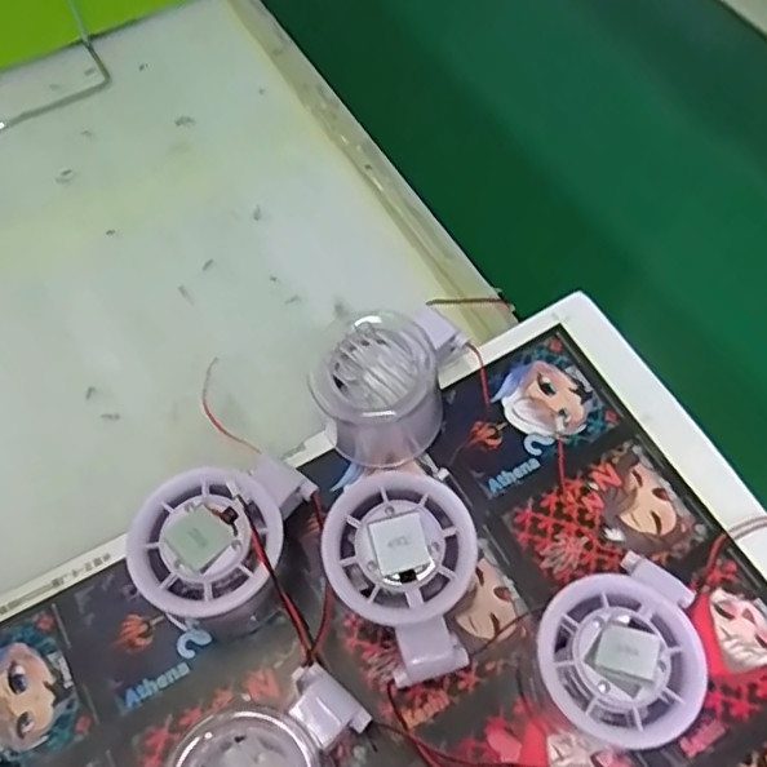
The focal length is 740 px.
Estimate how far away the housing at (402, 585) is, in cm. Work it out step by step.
Endpoints: (399, 468), (399, 687)
Physical size ~ 9.1 cm
Apparent size = 687 - 468 = 219 px
Depth = focal length * physical size / apparent size = 740 * 9.1 / 219 = 30.7 cm
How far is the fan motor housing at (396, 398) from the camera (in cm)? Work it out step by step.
Endpoints: (387, 309), (387, 468)
Physical size ~ 7.5 cm
Apparent size = 468 - 309 = 159 px
Depth = focal length * physical size / apparent size = 740 * 7.5 / 159 = 34.9 cm
